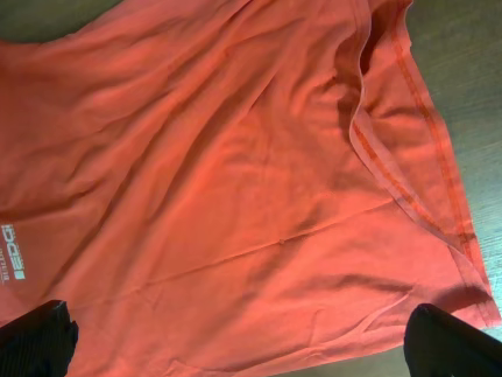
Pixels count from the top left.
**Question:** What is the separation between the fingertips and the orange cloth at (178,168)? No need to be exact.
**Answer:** about 33 centimetres

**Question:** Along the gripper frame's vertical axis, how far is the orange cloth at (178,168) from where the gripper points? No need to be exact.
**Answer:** down: 8 centimetres

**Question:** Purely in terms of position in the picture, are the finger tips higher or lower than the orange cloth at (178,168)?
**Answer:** lower

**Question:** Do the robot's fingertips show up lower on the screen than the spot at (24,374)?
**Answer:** no

